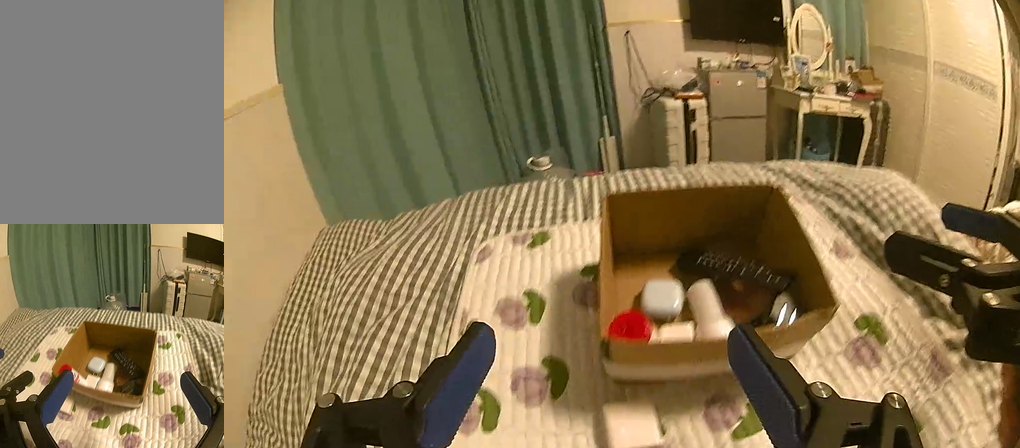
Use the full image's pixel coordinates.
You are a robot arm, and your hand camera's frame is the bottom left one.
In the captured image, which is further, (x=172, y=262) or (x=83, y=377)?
(x=172, y=262)

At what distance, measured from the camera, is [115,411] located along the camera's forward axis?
0.293 meters

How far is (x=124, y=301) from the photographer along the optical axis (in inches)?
79.33

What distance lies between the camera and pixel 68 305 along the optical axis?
1.510 m

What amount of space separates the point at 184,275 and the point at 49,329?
1.709 metres

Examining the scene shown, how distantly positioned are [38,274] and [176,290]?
1.636 meters

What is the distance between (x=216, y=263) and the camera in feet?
4.130

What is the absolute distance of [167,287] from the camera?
58.97 inches

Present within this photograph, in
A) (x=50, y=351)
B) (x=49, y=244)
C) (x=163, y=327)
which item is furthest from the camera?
(x=49, y=244)

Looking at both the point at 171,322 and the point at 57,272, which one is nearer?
the point at 171,322

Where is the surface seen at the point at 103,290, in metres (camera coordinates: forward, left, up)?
(2.251, 0.176, 0.826)

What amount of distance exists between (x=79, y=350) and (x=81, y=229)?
1.897 meters

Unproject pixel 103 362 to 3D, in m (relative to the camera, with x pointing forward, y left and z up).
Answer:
(0.384, 0.027, -0.078)

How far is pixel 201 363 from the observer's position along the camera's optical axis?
29.3 cm

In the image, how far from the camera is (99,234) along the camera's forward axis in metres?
1.707

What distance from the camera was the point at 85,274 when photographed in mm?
1765

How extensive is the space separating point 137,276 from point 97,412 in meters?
2.132
